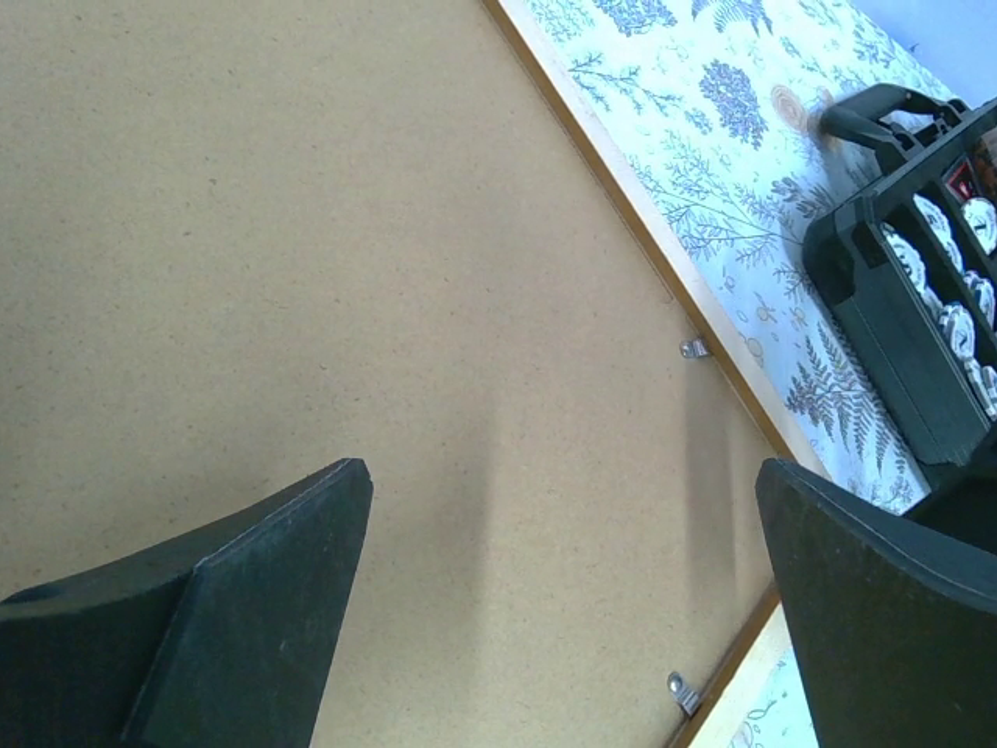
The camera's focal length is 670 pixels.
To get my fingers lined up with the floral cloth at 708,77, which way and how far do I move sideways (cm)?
8.2 centimetres to the right
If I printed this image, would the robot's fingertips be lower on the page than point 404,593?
no
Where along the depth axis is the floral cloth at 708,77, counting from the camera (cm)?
40.6 centimetres
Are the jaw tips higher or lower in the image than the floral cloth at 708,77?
lower
